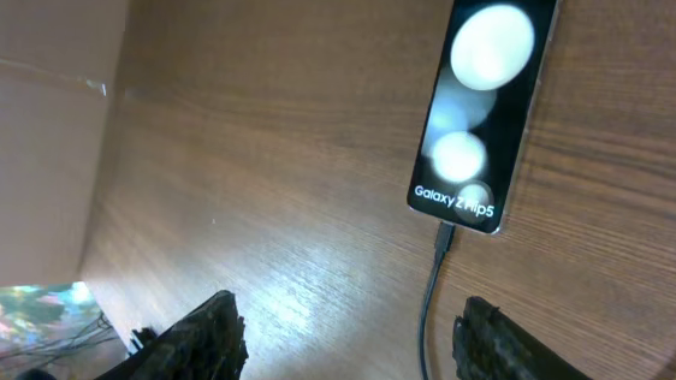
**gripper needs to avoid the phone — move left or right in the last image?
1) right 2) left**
2

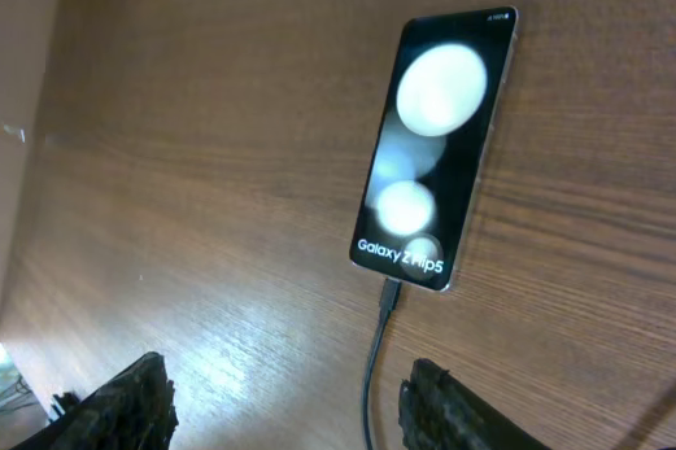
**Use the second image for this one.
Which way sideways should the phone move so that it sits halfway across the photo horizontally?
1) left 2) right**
1

